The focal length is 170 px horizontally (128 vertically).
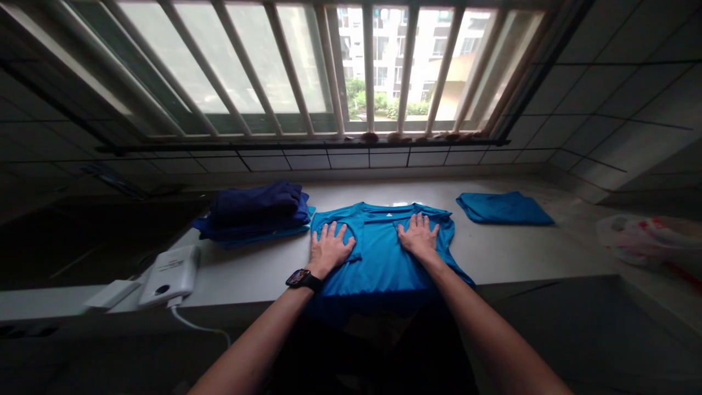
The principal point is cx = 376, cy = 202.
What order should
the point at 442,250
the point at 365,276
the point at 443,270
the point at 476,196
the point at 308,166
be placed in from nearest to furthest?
the point at 443,270 → the point at 365,276 → the point at 442,250 → the point at 476,196 → the point at 308,166

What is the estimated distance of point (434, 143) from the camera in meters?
0.621

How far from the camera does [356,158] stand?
25.08 inches

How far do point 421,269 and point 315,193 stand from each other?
48.3cm

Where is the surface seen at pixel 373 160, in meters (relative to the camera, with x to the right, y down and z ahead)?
(-0.013, -0.213, 0.654)

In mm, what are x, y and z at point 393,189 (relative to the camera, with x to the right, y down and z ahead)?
(63, -68, 662)

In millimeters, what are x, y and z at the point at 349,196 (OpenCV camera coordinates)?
(-103, -33, 644)

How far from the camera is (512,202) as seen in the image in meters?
0.556

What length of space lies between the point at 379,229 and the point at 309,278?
226 mm

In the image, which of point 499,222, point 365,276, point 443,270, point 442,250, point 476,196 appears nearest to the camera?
point 443,270

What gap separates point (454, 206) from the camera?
59.4 centimetres

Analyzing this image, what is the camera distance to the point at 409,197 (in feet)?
2.104

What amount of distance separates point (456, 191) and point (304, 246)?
1.860 feet

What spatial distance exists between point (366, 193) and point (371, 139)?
0.246 metres

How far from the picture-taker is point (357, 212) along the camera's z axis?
0.532 metres

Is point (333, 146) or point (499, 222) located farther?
point (333, 146)

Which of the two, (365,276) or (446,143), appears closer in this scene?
(365,276)

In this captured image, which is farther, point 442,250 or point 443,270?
point 442,250

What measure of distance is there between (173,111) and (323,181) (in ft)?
1.564

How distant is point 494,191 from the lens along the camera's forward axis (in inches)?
25.89

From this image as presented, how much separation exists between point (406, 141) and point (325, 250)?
52.5 cm

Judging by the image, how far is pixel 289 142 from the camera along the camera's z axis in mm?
580

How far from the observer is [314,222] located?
495 mm
